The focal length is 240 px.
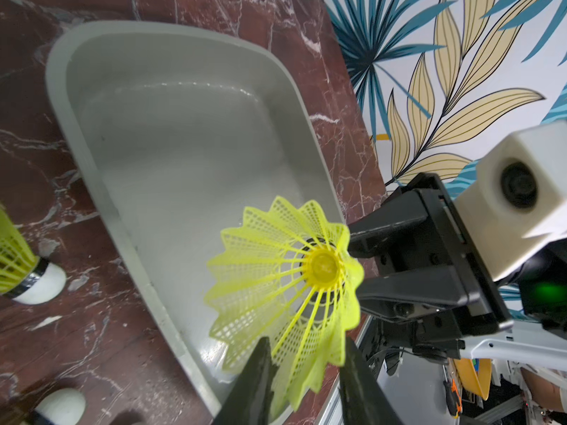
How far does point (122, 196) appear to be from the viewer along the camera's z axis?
0.22m

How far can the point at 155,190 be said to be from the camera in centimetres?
24.4

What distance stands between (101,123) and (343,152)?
412 mm

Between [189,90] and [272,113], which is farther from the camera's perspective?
[272,113]

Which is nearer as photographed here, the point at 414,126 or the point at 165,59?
the point at 165,59

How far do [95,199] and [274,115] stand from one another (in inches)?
9.93

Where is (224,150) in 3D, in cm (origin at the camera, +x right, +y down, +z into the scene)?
(-7.1, -7.2, 30.3)

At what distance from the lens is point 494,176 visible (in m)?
0.10

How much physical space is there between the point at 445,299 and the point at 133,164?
26.7 cm

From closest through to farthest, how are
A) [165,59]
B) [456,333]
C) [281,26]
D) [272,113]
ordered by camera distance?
[456,333] → [165,59] → [272,113] → [281,26]

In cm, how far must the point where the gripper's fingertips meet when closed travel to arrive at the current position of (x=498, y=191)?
10.3

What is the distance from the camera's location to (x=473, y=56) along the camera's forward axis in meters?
0.46

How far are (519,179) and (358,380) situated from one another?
0.310ft

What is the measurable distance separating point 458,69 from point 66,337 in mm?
725

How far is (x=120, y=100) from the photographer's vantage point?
0.770 feet

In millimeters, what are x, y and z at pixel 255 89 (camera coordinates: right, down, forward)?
(-37, -160, 335)

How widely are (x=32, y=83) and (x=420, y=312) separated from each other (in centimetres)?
32.4

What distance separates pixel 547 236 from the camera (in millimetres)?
90

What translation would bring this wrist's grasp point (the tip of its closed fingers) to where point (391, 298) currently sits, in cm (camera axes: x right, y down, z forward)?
(5.2, -0.5, 3.3)

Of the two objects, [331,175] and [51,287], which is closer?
[51,287]

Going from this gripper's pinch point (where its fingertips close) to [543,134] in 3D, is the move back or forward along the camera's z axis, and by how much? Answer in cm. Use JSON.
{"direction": "back", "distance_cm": 1.7}

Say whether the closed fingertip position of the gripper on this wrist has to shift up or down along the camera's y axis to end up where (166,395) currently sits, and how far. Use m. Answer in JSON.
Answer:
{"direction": "down", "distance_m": 0.104}

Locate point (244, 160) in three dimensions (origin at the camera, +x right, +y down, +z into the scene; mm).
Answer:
(-50, -64, 320)

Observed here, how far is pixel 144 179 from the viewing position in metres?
0.24

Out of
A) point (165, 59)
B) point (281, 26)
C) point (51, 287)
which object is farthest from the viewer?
point (281, 26)

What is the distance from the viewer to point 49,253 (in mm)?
194

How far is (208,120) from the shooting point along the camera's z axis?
29.3 centimetres
